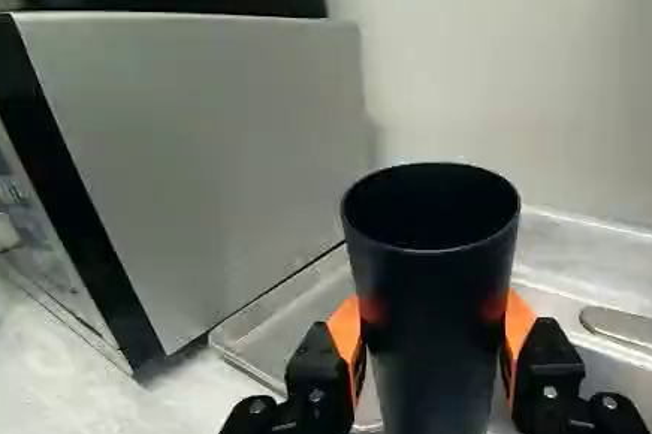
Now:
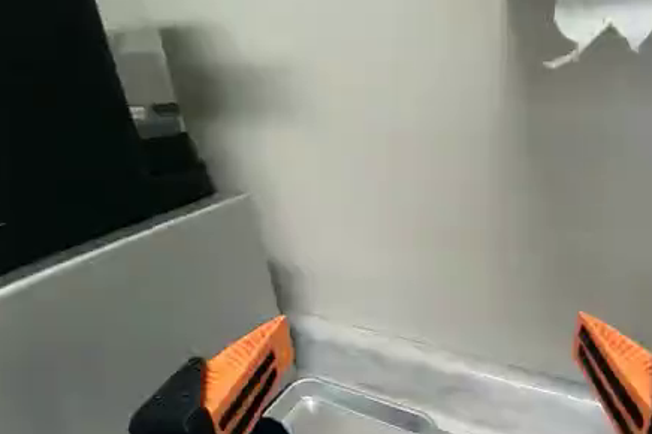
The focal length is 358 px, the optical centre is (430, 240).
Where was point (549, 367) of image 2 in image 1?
[619, 211]
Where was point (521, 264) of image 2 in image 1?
[605, 95]
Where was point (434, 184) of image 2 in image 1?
[531, 15]
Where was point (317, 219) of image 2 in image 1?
[410, 65]
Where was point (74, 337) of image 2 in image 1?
[236, 83]
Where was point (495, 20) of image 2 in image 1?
out of view
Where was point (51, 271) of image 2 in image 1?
[227, 17]
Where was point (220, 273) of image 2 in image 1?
[333, 86]
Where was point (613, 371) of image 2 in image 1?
on the gripper
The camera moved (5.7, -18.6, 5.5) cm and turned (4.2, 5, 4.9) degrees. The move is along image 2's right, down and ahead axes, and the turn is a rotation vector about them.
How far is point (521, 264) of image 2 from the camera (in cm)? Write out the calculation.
In image 1: (605, 95)
Lens distortion: small
Corrected for the turn = (605, 95) rotated by (-4.2, -5, -4.9) degrees = (553, 117)
Disparity in y = 117 - 264 = -147 px
Pixels from centre = 117 - 240 = -123 px
Depth = (focal length × move down - pixels from centre × move ahead) / disparity = (358 × (-18.6) - (-123) × 5.5) / (-147) = (-6658.8 - (-676.5)) / (-147) = -5982.3 / (-147) = 40.7 cm
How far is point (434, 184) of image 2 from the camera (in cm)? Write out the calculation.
In image 1: (531, 15)
Lens distortion: small
Corrected for the turn = (531, 15) rotated by (-4.2, -5, -4.9) degrees = (477, 48)
Disparity in y = 48 - 184 = -136 px
Pixels from centre = 48 - 240 = -192 px
Depth = (focal length × move down - pixels from centre × move ahead) / disparity = (358 × (-18.6) - (-192) × 5.5) / (-136) = (-6658.8 - (-1056)) / (-136) = -5602.8 / (-136) = 41.2 cm
